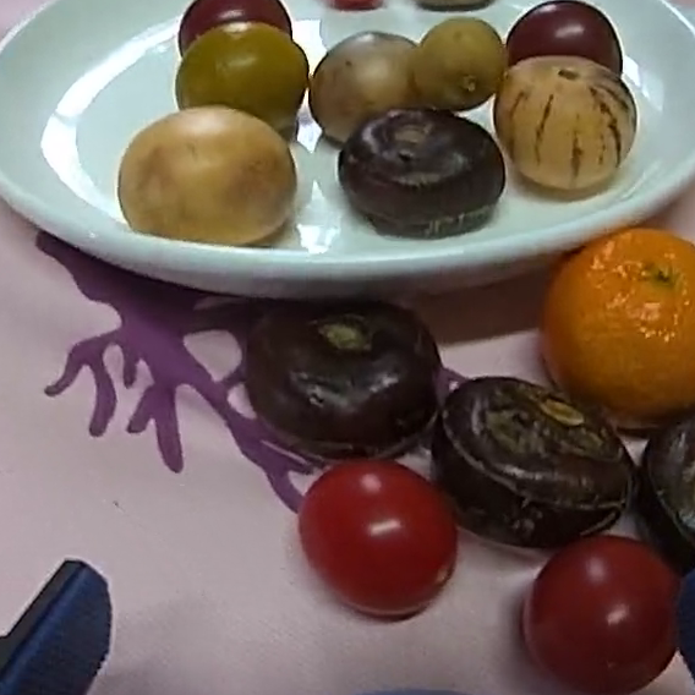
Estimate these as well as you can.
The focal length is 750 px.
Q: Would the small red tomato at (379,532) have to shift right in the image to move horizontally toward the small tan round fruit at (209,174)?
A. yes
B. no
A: B.
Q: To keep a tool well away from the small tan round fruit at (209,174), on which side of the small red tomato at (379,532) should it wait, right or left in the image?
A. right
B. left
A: A.
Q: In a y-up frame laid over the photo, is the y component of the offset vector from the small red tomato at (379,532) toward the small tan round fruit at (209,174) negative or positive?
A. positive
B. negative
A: A.
